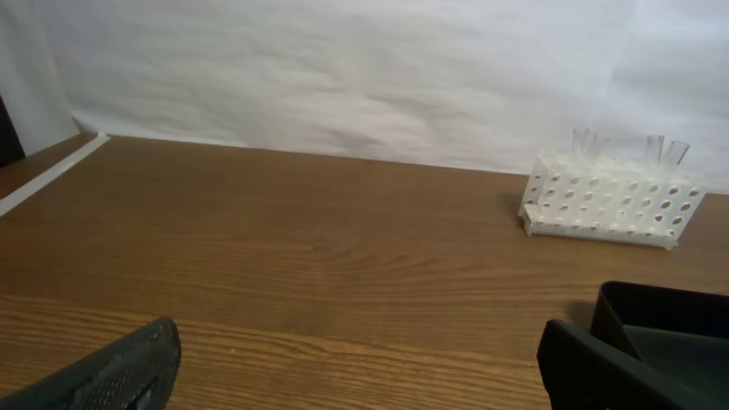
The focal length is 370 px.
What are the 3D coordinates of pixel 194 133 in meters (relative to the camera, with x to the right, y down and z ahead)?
(-0.291, -0.129, 0.660)

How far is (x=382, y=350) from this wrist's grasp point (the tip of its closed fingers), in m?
0.224

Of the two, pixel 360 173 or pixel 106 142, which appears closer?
pixel 360 173

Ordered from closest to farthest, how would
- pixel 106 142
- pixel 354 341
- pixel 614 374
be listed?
pixel 614 374 → pixel 354 341 → pixel 106 142

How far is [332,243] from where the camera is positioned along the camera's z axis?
0.428 meters

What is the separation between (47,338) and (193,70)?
0.452 metres

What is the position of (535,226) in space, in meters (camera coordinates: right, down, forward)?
(0.224, 0.025, 0.460)

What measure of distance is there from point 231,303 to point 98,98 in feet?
1.776

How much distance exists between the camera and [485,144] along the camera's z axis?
604 millimetres

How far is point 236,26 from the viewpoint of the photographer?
56.1 centimetres

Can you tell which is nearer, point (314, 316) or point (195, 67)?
point (314, 316)

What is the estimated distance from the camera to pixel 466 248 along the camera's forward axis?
43.1cm

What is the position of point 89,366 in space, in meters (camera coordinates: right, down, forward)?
(-0.052, 0.031, 0.071)

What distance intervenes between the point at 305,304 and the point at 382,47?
400mm

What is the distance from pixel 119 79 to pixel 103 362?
2.308ft

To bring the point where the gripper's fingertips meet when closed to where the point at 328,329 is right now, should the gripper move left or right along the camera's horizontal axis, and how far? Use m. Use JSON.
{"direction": "left", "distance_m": 0.024}

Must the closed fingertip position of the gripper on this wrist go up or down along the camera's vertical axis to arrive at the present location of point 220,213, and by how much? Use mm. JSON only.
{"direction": "up", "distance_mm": 26}

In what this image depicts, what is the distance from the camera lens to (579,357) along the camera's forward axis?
0.078 m

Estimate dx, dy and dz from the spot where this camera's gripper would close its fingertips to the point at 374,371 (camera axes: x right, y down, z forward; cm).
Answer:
(1.3, 9.3, 18.8)

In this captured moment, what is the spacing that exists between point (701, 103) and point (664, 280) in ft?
1.041

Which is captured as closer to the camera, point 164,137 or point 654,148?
point 654,148

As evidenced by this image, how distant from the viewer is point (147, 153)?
24.22 inches

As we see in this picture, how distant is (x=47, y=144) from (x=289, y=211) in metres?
0.508

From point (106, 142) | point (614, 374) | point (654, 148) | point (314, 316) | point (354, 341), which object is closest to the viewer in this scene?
point (614, 374)

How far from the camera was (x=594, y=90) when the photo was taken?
54.5 cm

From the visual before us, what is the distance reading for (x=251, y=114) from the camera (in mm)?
629

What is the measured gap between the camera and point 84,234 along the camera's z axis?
0.414m
